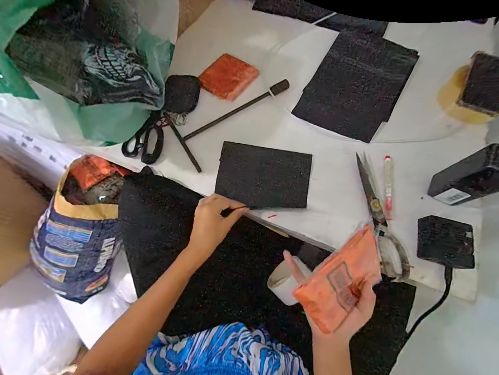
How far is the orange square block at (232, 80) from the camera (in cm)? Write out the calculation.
Opposite edges: (244, 61), (212, 94)
True size ≈ 11.8 cm
Size in the image = √((244 - 212)² + (94 - 61)²) = 46 px
Focal length ≈ 220 px
Depth = focal length × true size / size in the image = 220 × 11.8 / 46 = 56.4 cm
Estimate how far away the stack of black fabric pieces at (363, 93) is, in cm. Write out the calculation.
Opposite edges: (380, 37), (334, 132)
True size ≈ 26.1 cm
Size in the image = √((380 - 334)² + (132 - 37)²) = 106 px
Depth = focal length × true size / size in the image = 220 × 26.1 / 106 = 54.2 cm
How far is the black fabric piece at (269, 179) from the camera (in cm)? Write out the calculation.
Opposite edges: (217, 171), (308, 186)
True size ≈ 19.7 cm
Size in the image = √((308 - 217)² + (186 - 171)²) = 92 px
Depth = focal length × true size / size in the image = 220 × 19.7 / 92 = 47.1 cm
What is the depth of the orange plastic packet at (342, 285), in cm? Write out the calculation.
Opposite edges: (375, 240), (307, 316)
True size ≈ 12.9 cm
Size in the image = √((375 - 307)² + (316 - 240)²) = 102 px
Depth = focal length × true size / size in the image = 220 × 12.9 / 102 = 27.8 cm
